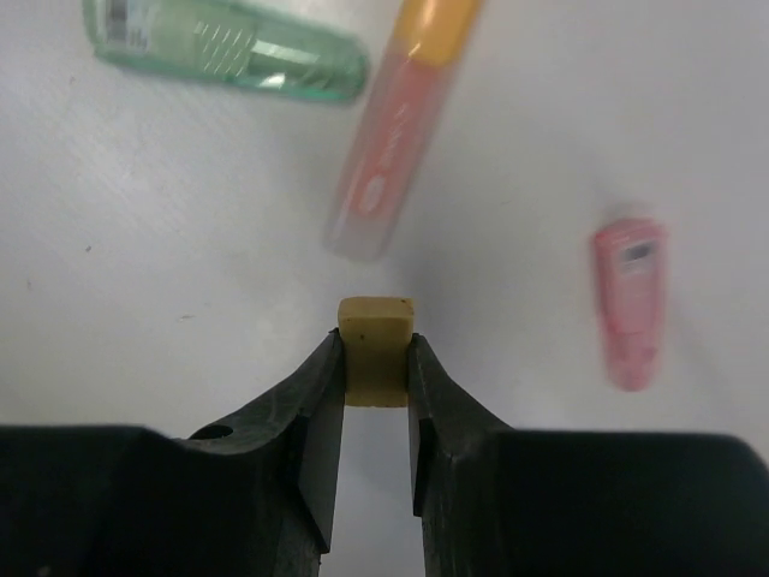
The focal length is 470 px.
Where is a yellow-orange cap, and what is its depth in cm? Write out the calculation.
Pixel: (435, 27)
Endpoints: (394, 33), (468, 33)
Size in the image = 468 - 394 = 74 px
True size ≈ 2.4 cm
Depth = focal length × true size / size in the image = 470 × 2.4 / 74 = 15.2 cm
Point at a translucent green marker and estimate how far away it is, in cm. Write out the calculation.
Pixel: (230, 49)
Endpoints: (85, 20), (370, 65)
Size in the image = √((370 - 85)² + (65 - 20)²) = 289 px
True size ≈ 8.6 cm
Depth = focal length × true size / size in the image = 470 × 8.6 / 289 = 14.0 cm
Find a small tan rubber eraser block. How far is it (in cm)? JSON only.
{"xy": [375, 315], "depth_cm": 13.3}
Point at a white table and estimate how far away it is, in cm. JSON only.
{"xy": [133, 266], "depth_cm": 18.1}
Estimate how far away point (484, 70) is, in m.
0.167
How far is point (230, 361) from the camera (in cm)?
20.2
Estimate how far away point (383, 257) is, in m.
0.192
